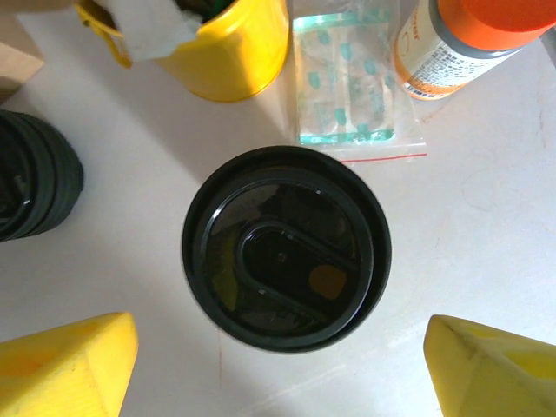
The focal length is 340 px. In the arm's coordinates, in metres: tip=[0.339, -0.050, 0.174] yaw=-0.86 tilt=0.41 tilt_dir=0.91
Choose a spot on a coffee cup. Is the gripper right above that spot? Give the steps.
Coffee cup: at (287, 248)
Where the gripper would land: (289, 285)
Offset right in the image: about -0.001 m
Offset up in the image: about 0.016 m
Image right, in the arm's axes = (cos(yaw), sin(yaw)) = (cos(-0.86), sin(-0.86)) = (0.652, -0.758)
Image up, in the arm's axes = (-sin(yaw), cos(yaw)) = (0.758, 0.652)
Move = offset right * image right + offset up * image up = -0.001 * (0.652, -0.758) + 0.016 * (0.758, 0.652) = (0.011, 0.011) m
Target = tip + move = (0.339, -0.050) + (0.011, 0.011) = (0.350, -0.039) m
Distance to move = sqrt(0.011^2 + 0.011^2) = 0.016 m
Lined up (within 0.02 m)? 0.016 < 0.02, so yes
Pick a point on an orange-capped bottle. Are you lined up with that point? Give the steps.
Orange-capped bottle: at (460, 39)
Where the gripper would land: (289, 285)
Offset right in the image: about 0.073 m
Offset up in the image: about 0.105 m
Image right, in the arm's axes = (cos(yaw), sin(yaw)) = (cos(-0.86), sin(-0.86)) = (0.652, -0.758)
Image up, in the arm's axes = (-sin(yaw), cos(yaw)) = (0.758, 0.652)
Move = offset right * image right + offset up * image up = 0.073 * (0.652, -0.758) + 0.105 * (0.758, 0.652) = (0.127, 0.013) m
Target = tip + move = (0.339, -0.050) + (0.127, 0.013) = (0.466, -0.037) m
Distance to move = sqrt(0.127^2 + 0.013^2) = 0.128 m
Lined up (within 0.02 m)? 0.128 >= 0.02, so no
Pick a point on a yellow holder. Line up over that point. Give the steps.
Yellow holder: at (230, 43)
Where the gripper would land: (289, 285)
Offset right in the image: about -0.030 m
Offset up in the image: about 0.106 m
Image right, in the arm's axes = (cos(yaw), sin(yaw)) = (cos(-0.86), sin(-0.86)) = (0.652, -0.758)
Image up, in the arm's axes = (-sin(yaw), cos(yaw)) = (0.758, 0.652)
Move = offset right * image right + offset up * image up = -0.030 * (0.652, -0.758) + 0.106 * (0.758, 0.652) = (0.061, 0.092) m
Target = tip + move = (0.339, -0.050) + (0.061, 0.092) = (0.400, 0.042) m
Distance to move = sqrt(0.061^2 + 0.092^2) = 0.110 m
Lined up before moving (within 0.02 m)? 0.110 >= 0.02, so no
